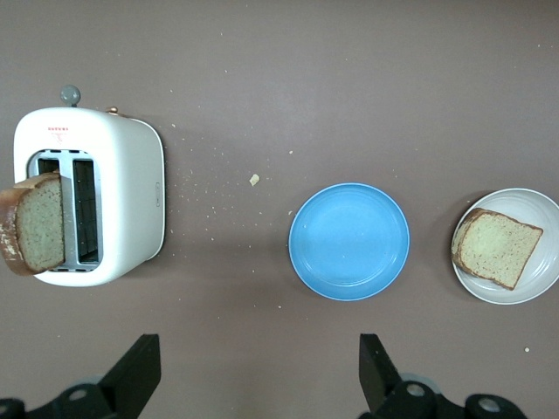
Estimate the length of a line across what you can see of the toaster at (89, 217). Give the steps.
Real span ≈ 21.6 cm
Edge pixels: (89, 109), (89, 285)
Span in the image = 285 - 109 = 176 px
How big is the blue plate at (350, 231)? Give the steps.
Real span ≈ 19.7 cm
Edge pixels: (289, 242), (409, 242)
Span in the image = 409 - 289 = 120 px
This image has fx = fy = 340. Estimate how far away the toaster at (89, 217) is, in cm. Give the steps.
Distance = focal length × real span / span in the image = 340 × 21.6 / 176 = 41.7 cm
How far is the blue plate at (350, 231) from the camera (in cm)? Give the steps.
Distance = focal length × real span / span in the image = 340 × 19.7 / 120 = 55.8 cm
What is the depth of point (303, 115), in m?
0.549
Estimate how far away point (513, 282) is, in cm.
56.3
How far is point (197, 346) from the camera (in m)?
0.605
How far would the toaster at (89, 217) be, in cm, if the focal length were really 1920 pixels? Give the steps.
Distance = focal length × real span / span in the image = 1920 × 21.6 / 176 = 235.6 cm
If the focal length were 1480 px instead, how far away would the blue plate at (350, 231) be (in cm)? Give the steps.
Distance = focal length × real span / span in the image = 1480 × 19.7 / 120 = 243.0 cm
